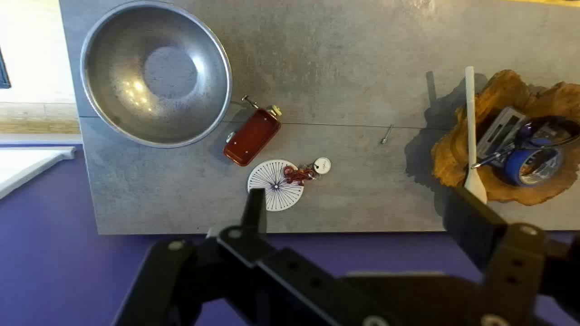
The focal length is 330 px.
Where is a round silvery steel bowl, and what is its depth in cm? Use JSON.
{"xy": [156, 73], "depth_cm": 52.6}
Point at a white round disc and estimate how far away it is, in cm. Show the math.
Location: (266, 178)
Opposite edges: (258, 164), (295, 202)
Apparent size = √((295 - 258)² + (202 - 164)²) = 53 px
Physical size ≈ 10.2 cm
Distance from the camera = focal length × physical size / apparent size = 330 × 10.2 / 53 = 63.5 cm
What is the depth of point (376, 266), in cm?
62.0
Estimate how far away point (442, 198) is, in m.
0.67
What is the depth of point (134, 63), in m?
0.51
